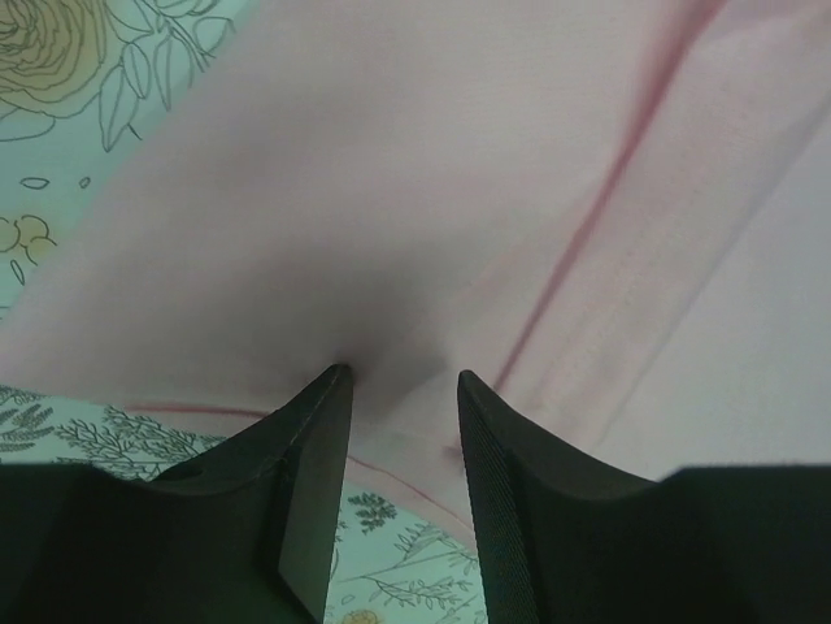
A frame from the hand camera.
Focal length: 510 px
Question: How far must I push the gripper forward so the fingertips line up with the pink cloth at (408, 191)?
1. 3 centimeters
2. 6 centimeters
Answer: 1.

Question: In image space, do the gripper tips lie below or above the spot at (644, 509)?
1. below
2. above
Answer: 2.

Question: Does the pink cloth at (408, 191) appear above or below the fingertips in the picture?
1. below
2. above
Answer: 2.

